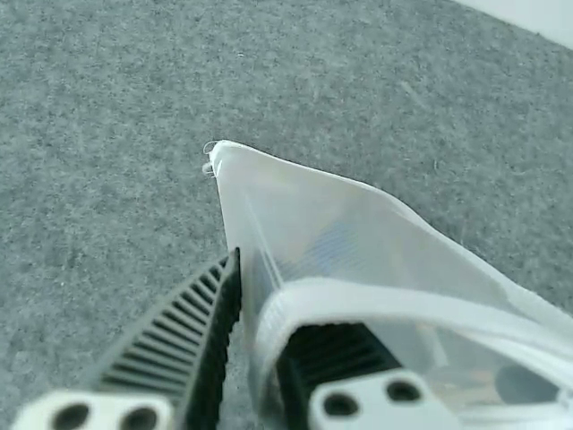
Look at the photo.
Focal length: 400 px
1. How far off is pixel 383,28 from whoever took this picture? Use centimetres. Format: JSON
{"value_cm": 38.9}
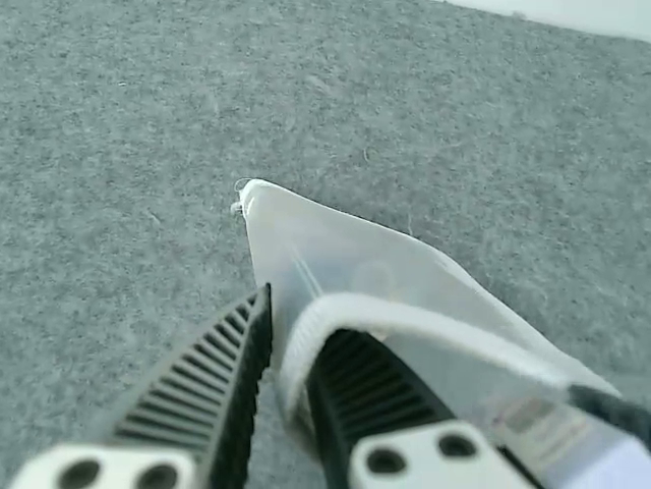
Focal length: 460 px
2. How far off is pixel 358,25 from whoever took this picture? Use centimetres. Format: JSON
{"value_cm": 36.1}
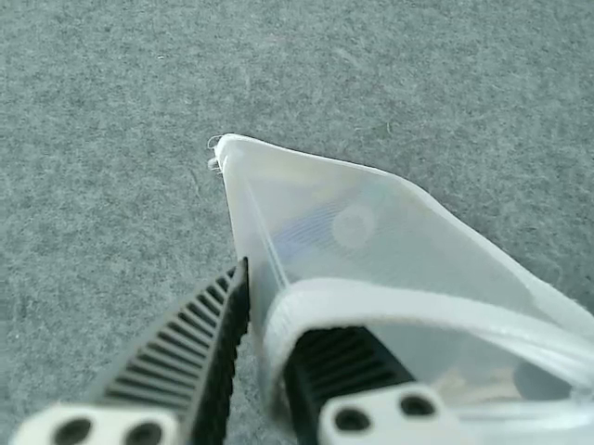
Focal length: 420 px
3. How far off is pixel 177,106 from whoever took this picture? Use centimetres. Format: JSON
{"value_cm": 29.8}
